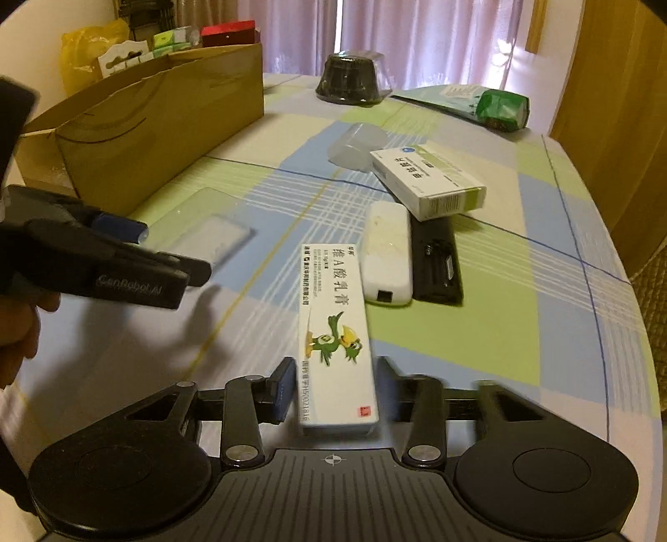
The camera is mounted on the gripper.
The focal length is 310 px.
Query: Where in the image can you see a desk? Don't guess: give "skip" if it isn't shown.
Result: x=520, y=325
